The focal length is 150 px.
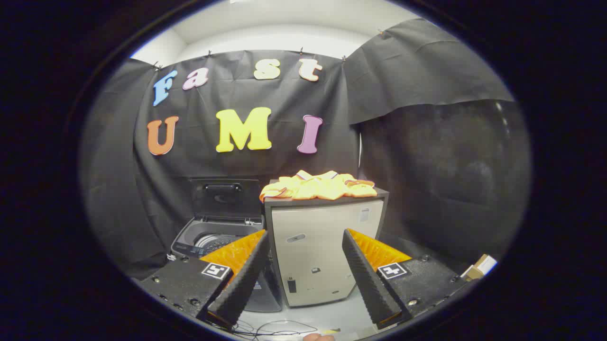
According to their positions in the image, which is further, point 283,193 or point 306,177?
point 306,177

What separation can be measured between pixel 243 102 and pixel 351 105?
0.777 meters

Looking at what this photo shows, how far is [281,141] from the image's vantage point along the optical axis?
3.159 ft

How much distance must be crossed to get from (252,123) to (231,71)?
1.815ft

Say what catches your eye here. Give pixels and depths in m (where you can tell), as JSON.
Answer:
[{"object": "small cardboard box", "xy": [481, 265]}, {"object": "pale cabinet", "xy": [322, 250], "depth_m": 0.470}, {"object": "dark top-loading washing machine", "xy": [215, 238], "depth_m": 0.575}]

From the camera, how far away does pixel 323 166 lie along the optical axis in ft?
3.441

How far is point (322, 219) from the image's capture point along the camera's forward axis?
1.445 ft

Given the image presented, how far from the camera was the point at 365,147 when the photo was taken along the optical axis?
1003 millimetres

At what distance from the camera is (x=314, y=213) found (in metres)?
0.431

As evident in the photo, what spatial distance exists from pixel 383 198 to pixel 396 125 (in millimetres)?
529

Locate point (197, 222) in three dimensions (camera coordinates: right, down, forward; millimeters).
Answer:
(-551, 284, 568)

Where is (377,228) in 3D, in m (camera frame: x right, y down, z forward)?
(0.261, 0.244, 0.496)

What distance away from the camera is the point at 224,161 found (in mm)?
886

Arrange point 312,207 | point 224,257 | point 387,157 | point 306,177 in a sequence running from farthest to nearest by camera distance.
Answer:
point 387,157, point 306,177, point 312,207, point 224,257

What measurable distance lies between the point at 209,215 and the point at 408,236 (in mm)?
1069

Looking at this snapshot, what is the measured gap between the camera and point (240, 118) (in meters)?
0.865

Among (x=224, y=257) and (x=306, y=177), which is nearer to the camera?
(x=224, y=257)

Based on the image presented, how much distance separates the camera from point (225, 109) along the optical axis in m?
0.822
